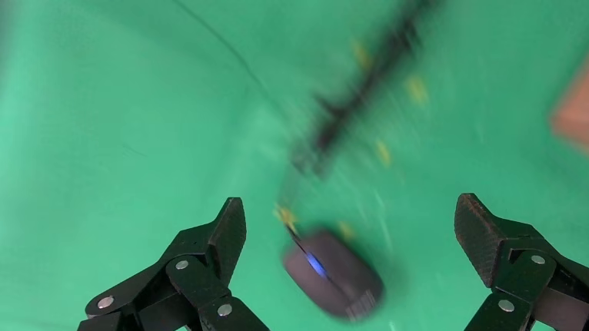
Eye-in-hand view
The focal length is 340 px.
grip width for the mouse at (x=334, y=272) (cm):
6.3
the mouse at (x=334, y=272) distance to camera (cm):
31.9
